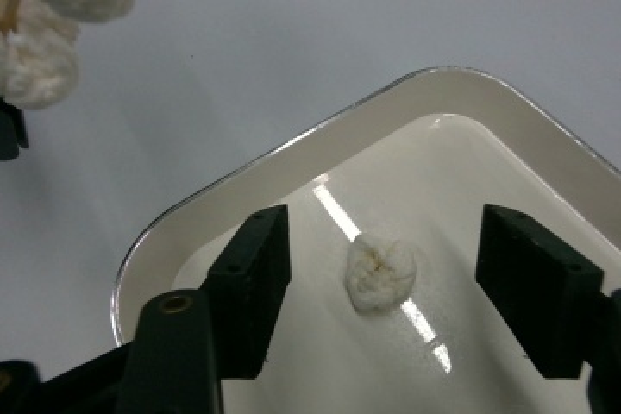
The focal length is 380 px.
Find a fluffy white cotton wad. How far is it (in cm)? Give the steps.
Position in the image: (380, 261)
Opposite edges: (347, 269), (415, 278)
Size in pixels = √((415 - 347)² + (278 - 269)²) = 69 px
Physical size ≈ 2.1 cm
Distance = focal length × physical size / size in pixels = 380 × 2.1 / 69 = 11.6 cm
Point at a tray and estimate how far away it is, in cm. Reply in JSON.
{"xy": [447, 145], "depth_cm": 14.5}
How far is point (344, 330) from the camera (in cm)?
11.6
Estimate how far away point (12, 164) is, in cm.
15.7
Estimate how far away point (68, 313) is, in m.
0.126
